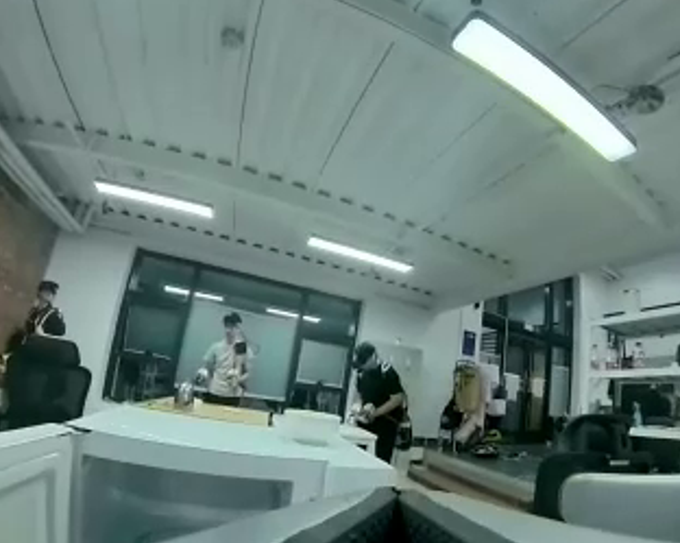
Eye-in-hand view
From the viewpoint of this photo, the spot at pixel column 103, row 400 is 12.6 feet away.
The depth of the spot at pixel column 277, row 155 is 9.5 feet.
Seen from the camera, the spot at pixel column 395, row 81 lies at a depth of 6.4 feet.
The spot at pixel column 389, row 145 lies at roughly 8.2 feet from the camera.
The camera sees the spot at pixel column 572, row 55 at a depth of 4.6 feet.
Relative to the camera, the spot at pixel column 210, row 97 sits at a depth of 7.6 feet.
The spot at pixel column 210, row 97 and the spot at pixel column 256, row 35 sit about 2.2 feet from each other.
